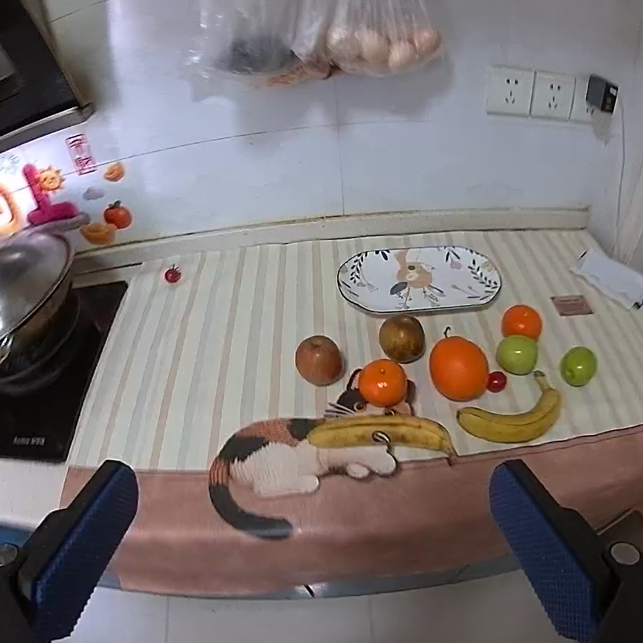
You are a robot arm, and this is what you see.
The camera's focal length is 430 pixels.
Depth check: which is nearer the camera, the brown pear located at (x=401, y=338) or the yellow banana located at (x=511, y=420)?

yellow banana

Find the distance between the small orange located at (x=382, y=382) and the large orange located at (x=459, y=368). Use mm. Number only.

103

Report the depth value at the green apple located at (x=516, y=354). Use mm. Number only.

560

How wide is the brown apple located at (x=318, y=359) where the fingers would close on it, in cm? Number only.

6.5

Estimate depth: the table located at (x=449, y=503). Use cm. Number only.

46.4

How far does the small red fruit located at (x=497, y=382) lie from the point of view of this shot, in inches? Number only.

22.0

